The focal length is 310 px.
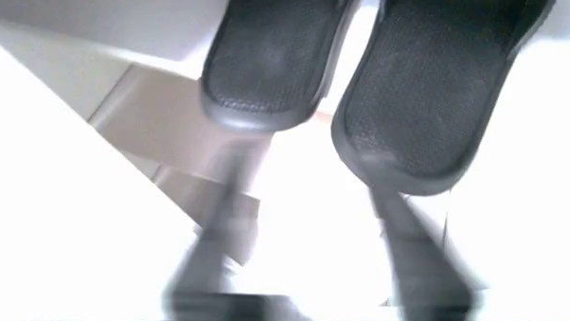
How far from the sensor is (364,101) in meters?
0.175

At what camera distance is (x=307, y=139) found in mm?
418

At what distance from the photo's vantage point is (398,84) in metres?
0.176

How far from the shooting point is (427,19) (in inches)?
7.46

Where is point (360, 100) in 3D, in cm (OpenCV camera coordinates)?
(4.2, -3.3, 17.5)

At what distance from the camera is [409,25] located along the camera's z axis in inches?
7.40

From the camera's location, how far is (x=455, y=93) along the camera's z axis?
17.3cm

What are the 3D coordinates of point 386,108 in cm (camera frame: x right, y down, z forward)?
(5.6, -2.9, 17.3)

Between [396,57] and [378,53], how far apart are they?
0.010 metres

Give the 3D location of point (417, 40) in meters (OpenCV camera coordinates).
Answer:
(0.078, -0.071, 0.184)

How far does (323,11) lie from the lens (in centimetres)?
21.3

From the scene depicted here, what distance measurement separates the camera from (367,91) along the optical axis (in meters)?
0.176

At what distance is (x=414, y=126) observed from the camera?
0.551 ft
